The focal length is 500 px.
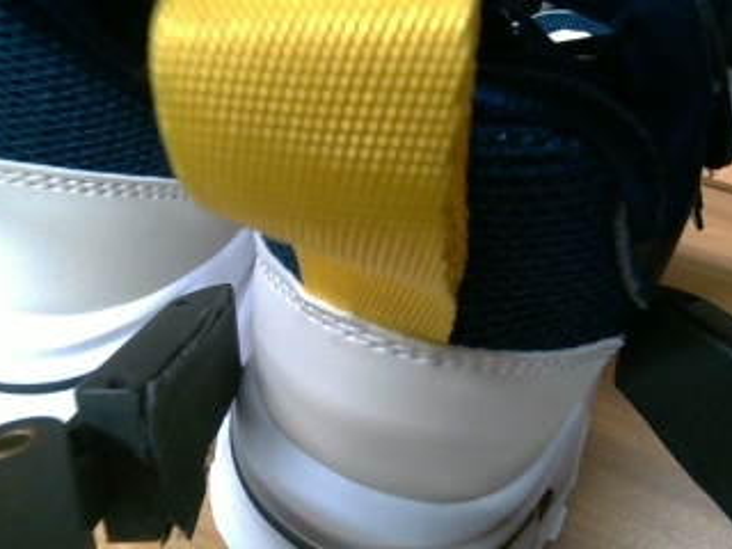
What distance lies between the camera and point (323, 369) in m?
0.09

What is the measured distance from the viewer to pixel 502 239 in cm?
7.0

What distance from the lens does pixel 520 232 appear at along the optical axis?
0.226 ft

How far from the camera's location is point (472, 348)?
8.2 centimetres

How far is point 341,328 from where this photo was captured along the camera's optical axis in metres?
0.08

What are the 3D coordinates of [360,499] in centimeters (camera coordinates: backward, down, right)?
(-10.4, 4.7, -0.1)

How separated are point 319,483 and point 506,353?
0.05 metres

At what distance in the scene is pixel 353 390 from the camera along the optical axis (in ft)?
0.29

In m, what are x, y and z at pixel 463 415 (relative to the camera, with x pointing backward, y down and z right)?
(-0.090, 0.026, 0.018)

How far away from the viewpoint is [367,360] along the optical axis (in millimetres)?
85

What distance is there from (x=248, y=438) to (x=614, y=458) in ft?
0.74

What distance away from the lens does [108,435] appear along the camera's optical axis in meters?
0.06

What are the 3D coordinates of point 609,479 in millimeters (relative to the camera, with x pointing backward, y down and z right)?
(-243, 103, 122)

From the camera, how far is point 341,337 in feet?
0.28
